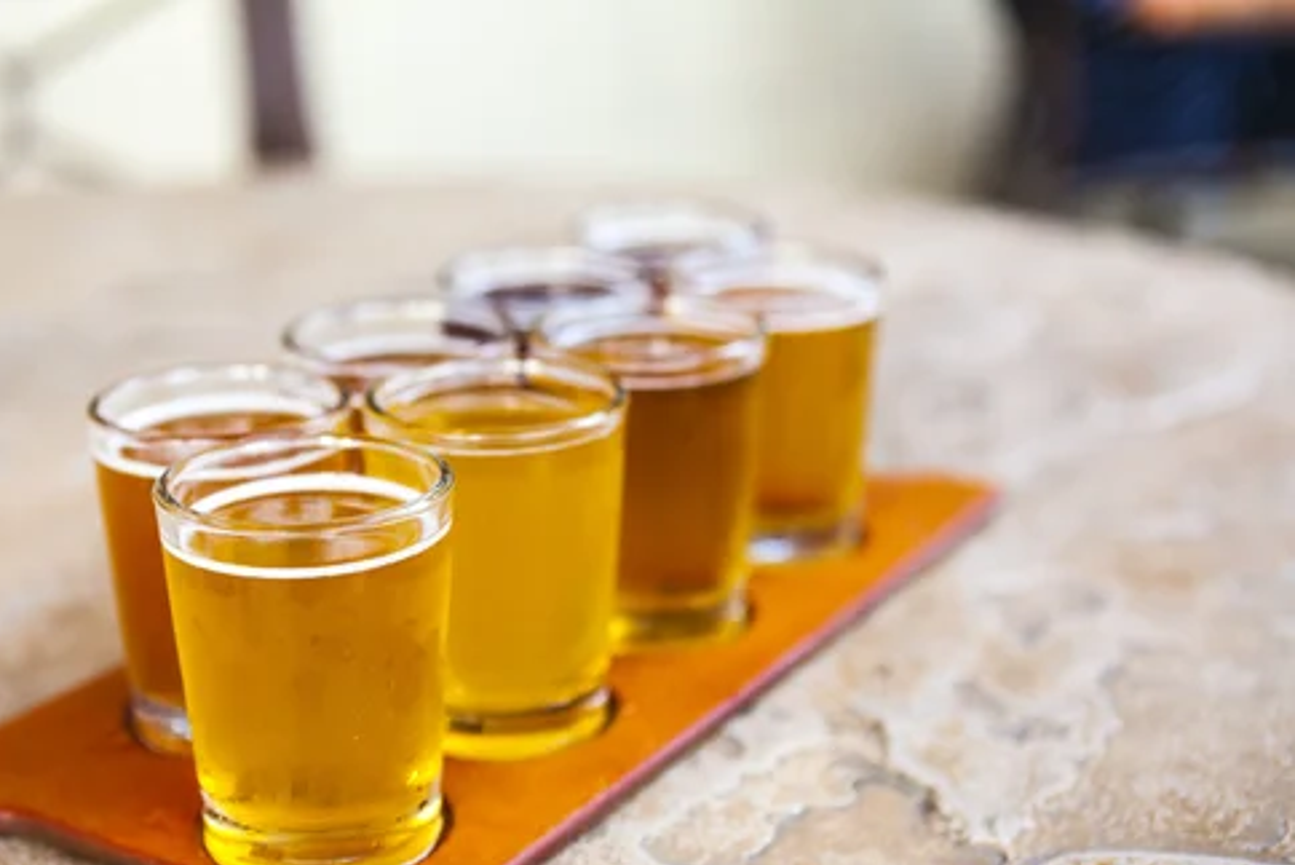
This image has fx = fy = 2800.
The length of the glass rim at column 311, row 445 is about 6.3 cm.
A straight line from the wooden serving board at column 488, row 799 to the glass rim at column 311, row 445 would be 9.0 cm long.
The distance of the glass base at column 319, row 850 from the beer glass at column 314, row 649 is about 4.7 cm.
